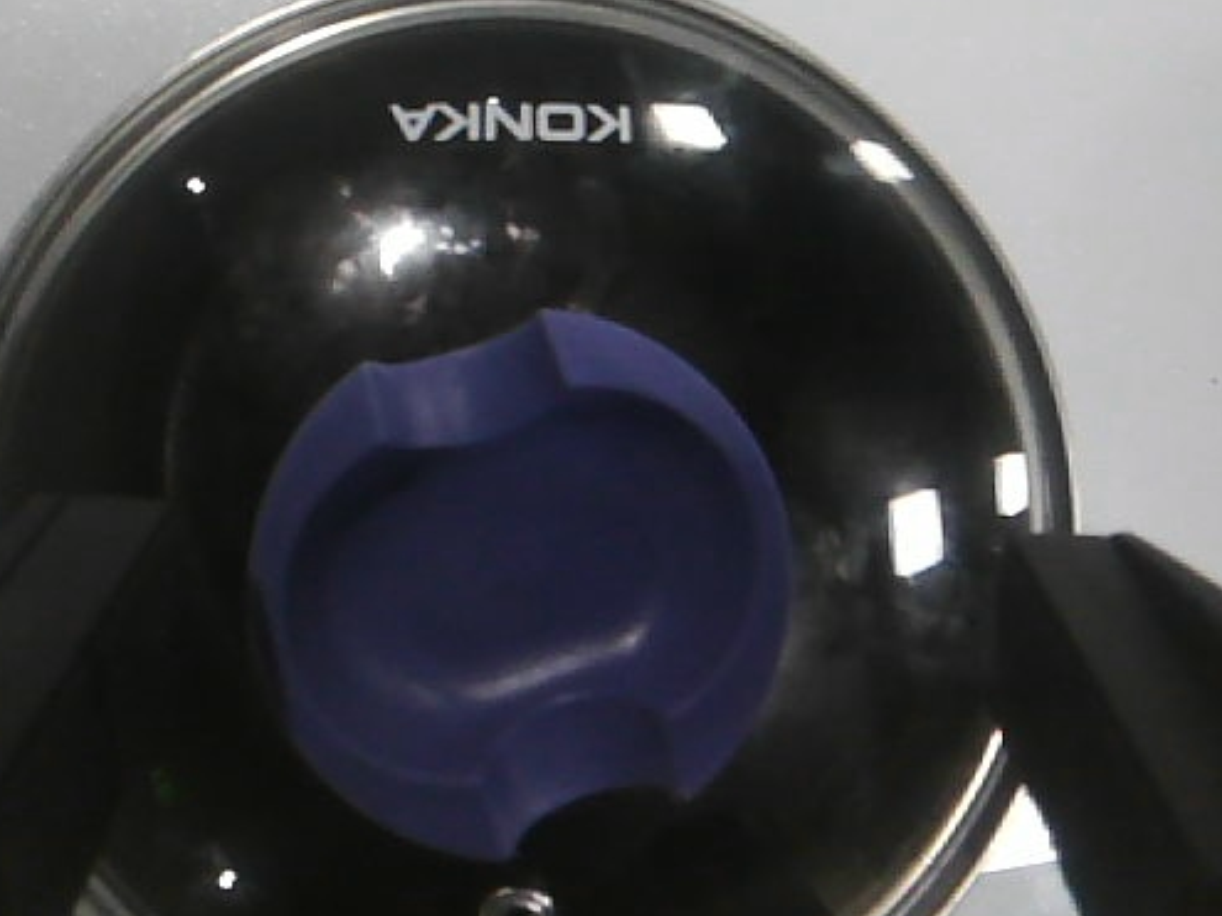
Is the lid at (x=423, y=161) nearer the camera than the blue knob at (x=522, y=559), or is it the reverse?

That would be the blue knob.

